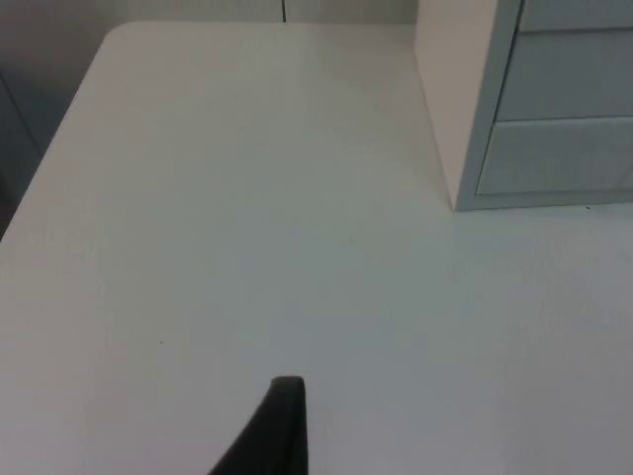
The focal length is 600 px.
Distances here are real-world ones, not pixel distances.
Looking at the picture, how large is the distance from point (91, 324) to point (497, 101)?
1.136 feet

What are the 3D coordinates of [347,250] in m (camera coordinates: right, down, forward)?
(0.023, 0.002, 0.509)

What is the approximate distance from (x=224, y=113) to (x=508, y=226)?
30.9 cm

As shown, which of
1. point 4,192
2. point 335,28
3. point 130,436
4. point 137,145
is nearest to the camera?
point 130,436

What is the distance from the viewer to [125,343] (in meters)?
0.455

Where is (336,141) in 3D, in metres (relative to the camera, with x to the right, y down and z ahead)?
(0.016, -0.107, 0.601)

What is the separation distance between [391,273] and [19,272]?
0.997 feet

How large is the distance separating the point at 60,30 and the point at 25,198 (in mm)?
346

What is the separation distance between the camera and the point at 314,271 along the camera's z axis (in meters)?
0.495

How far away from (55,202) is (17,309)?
117 mm

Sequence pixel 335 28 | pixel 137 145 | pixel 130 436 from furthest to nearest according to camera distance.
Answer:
pixel 335 28, pixel 137 145, pixel 130 436

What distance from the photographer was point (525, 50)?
411 millimetres

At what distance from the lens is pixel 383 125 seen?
2.017 feet

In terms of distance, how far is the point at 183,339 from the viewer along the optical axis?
0.456 m

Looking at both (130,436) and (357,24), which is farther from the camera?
(357,24)

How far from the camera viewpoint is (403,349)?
0.447m

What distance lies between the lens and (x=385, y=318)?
0.465 metres

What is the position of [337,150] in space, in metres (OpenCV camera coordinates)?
(0.017, -0.095, 0.591)

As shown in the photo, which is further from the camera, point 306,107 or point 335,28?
point 335,28

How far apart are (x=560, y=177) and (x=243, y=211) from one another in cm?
27.0

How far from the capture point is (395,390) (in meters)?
0.426

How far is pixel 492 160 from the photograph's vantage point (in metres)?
0.487

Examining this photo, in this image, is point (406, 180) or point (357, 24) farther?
point (357, 24)
